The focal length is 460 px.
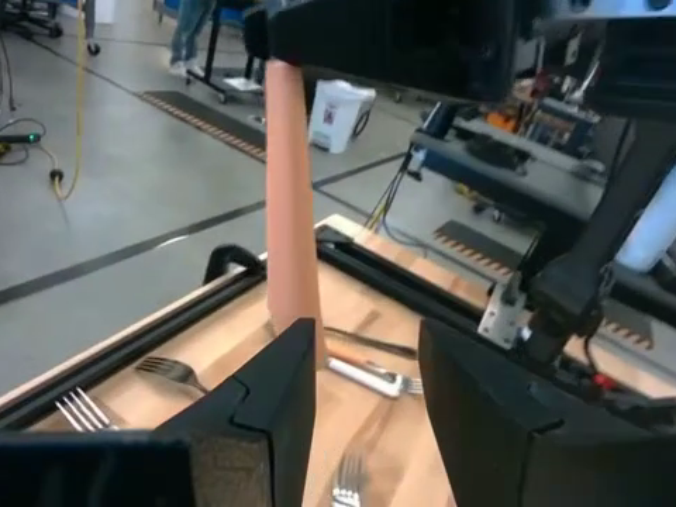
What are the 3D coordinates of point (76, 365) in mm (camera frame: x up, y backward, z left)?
(-100, -399, 234)

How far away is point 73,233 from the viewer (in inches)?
78.87

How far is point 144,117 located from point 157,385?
3487mm

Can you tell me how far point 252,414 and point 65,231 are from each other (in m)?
2.277

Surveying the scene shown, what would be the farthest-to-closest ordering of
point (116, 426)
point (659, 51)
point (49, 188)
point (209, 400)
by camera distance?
1. point (49, 188)
2. point (116, 426)
3. point (659, 51)
4. point (209, 400)

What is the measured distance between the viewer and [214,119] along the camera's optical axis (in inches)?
152.59

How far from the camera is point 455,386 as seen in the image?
0.271ft

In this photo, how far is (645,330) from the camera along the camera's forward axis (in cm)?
233.3

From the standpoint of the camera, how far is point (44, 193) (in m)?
2.188

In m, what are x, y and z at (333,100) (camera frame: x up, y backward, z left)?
(1.282, -3.840, 0.045)

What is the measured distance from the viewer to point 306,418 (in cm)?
8.5

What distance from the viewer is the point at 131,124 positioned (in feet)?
10.621

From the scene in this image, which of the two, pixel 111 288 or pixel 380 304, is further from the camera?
pixel 111 288

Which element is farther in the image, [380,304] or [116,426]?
[380,304]

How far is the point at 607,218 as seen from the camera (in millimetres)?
522

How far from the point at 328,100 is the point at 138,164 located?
1.733m

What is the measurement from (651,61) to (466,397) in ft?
0.390

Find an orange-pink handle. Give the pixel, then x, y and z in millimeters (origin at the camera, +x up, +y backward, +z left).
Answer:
(290, 183), at (21, -139, 14)
